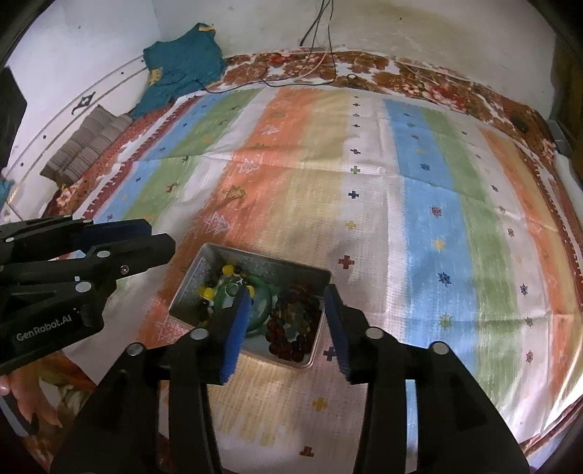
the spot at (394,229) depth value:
0.30 meters
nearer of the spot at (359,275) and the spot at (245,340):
The spot at (245,340)
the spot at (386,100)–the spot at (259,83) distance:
0.43 meters
